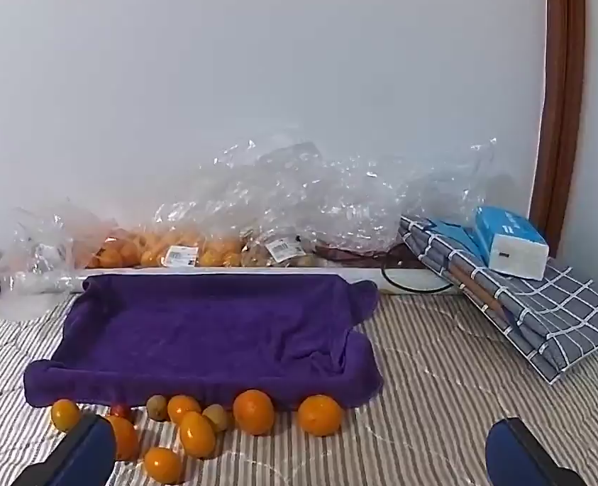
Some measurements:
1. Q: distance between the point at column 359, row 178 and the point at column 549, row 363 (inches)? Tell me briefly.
Somewhere around 15.4 inches.
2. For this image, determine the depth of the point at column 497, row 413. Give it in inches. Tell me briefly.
Close to 15.3 inches.
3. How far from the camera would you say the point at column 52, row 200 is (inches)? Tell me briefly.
28.0 inches from the camera.
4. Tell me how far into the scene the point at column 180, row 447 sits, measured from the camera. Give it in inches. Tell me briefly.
Somewhere near 14.2 inches.
